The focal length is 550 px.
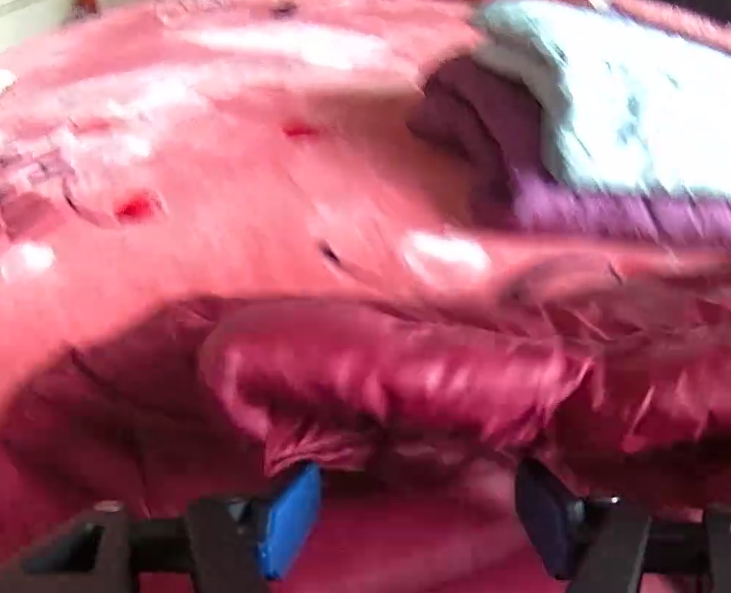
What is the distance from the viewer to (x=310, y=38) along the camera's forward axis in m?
0.802

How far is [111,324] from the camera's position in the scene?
0.290m

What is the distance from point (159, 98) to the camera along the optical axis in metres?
0.580

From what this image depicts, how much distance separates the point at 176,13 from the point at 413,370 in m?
1.198

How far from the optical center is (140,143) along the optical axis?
47.6 centimetres

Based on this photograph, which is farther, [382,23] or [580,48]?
[382,23]

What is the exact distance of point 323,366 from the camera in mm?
133

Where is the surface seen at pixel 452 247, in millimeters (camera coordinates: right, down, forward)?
(57, -32, 359)

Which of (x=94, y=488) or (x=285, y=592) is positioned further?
(x=94, y=488)

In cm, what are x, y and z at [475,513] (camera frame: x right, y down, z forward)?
(4.0, 8.0, 19.0)

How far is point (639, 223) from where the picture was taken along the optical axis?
354 millimetres

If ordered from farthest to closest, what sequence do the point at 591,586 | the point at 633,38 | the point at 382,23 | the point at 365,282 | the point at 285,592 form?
the point at 382,23
the point at 633,38
the point at 365,282
the point at 285,592
the point at 591,586

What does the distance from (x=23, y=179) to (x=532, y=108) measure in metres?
0.440

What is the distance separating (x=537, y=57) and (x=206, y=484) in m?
0.370

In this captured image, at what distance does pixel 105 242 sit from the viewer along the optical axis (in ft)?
1.154

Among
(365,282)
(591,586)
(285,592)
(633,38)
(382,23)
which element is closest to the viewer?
(591,586)

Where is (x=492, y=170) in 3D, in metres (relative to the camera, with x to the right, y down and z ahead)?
(0.096, -0.099, 0.412)

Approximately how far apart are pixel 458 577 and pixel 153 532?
0.420ft

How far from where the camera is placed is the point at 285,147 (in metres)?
0.470

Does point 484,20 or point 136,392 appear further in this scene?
point 484,20

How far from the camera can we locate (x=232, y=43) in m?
0.772

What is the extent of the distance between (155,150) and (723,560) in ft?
1.635

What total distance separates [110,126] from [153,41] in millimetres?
416
